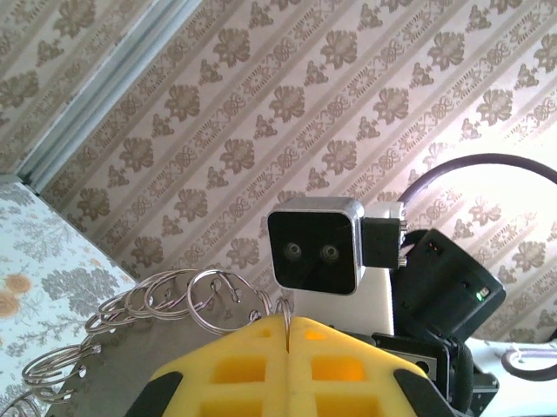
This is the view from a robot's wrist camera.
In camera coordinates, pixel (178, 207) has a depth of 67 centimeters.
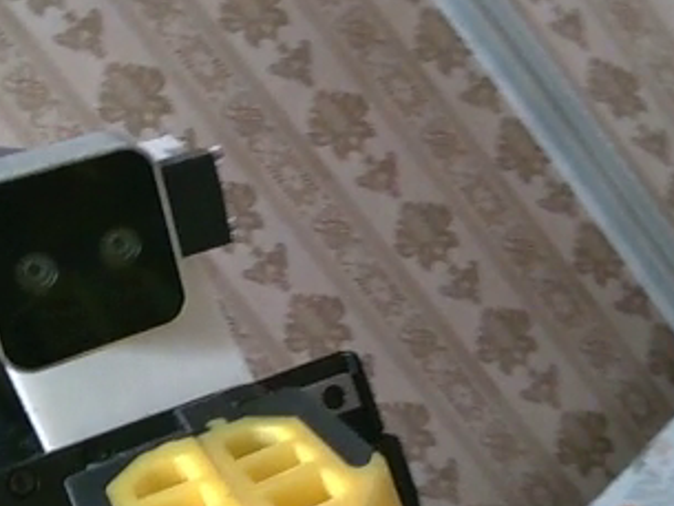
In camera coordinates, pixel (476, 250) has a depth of 87 centimeters.
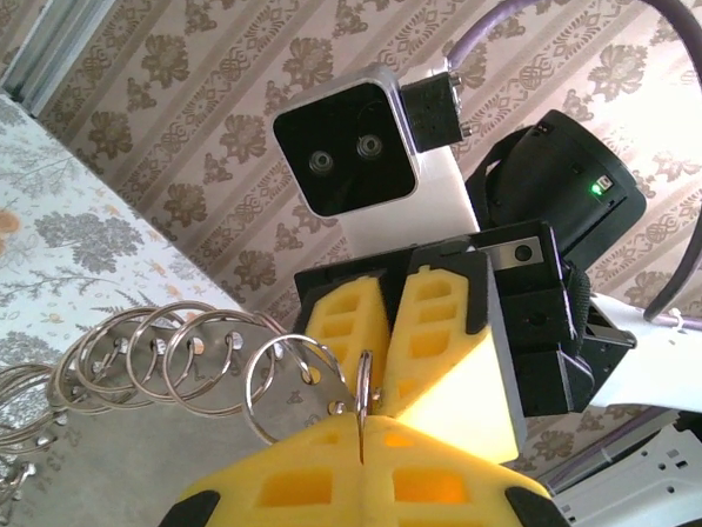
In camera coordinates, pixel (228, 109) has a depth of 63 centimeters.
